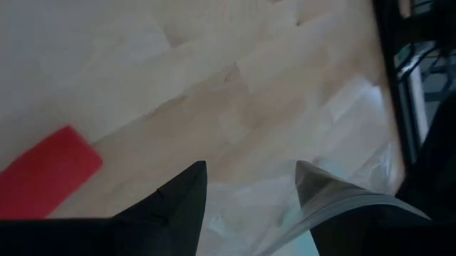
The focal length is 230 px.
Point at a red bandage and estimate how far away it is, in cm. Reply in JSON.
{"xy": [46, 174], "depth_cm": 17.6}
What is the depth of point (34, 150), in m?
0.174
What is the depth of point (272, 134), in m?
0.319
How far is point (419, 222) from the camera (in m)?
0.047
